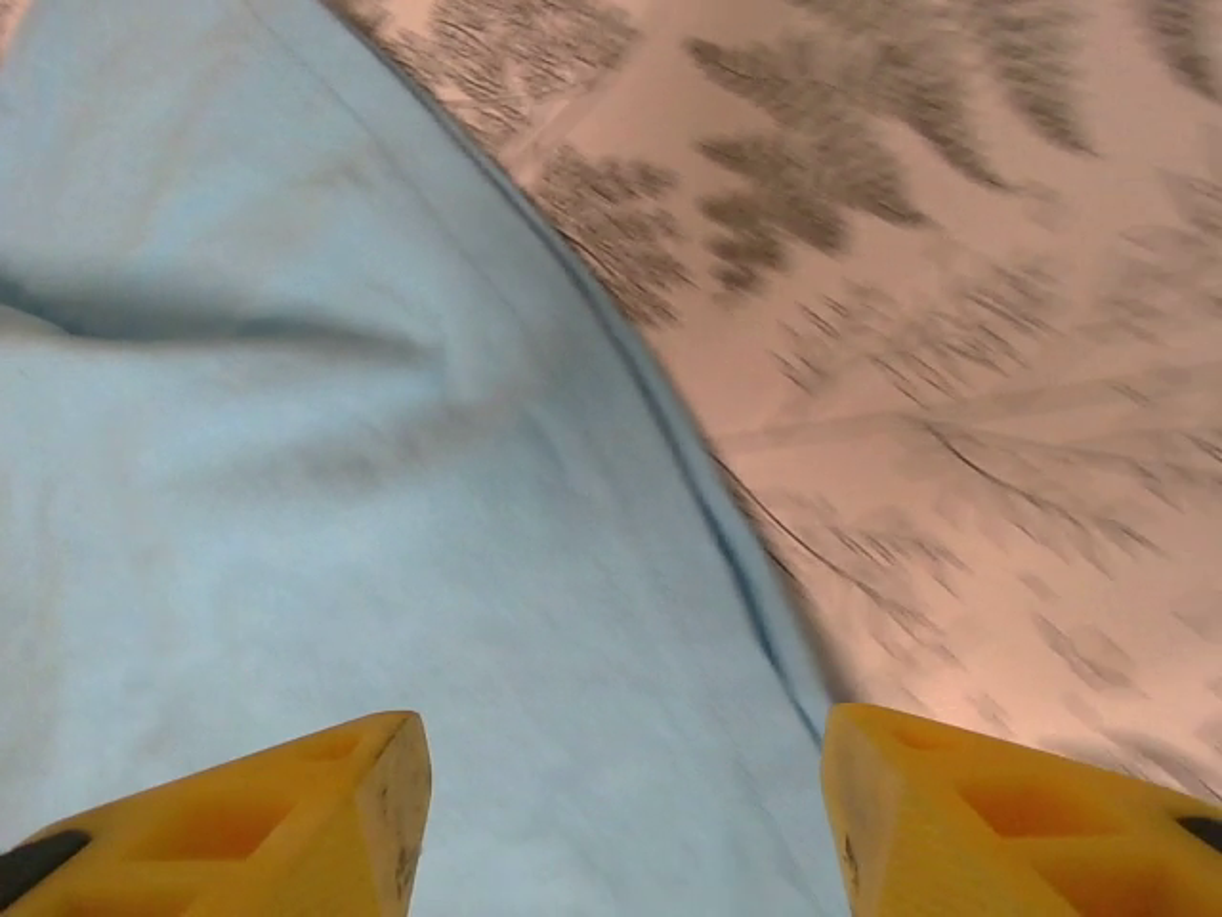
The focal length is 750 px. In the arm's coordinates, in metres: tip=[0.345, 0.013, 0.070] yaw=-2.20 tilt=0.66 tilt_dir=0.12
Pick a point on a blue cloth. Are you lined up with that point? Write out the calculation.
Blue cloth: at (346, 457)
Going straight down, the gripper lands at: (763, 647)
Gap right in the image ≈ -0.109 m
Gap up in the image ≈ 0.041 m
Image right, in the arm's axes = (cos(yaw), sin(yaw)) = (cos(-2.20), sin(-2.20)) = (-0.589, -0.808)
Image up, in the arm's axes = (-sin(yaw), cos(yaw)) = (0.808, -0.589)
Move = gap right * image right + gap up * image up = -0.109 * (-0.589, -0.808) + 0.041 * (0.808, -0.589) = (0.097, 0.064) m
Goal = tip + move = (0.345, 0.013) + (0.097, 0.064) = (0.442, 0.077) m
Distance to move = sqrt(0.097^2 + 0.064^2) = 0.116 m
Lined up (within 0.02 m)? 0.116 >= 0.02, so no
